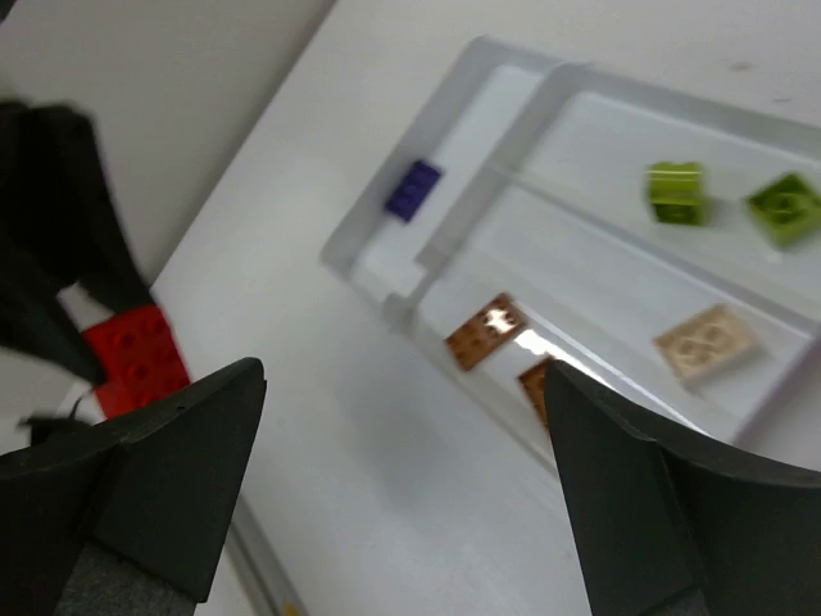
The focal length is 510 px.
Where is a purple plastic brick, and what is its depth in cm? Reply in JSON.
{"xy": [423, 176], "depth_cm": 49.6}
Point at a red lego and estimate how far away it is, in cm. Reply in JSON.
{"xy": [132, 343], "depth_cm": 23.1}
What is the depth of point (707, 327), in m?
0.30
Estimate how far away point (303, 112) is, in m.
0.68
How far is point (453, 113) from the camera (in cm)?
50.3
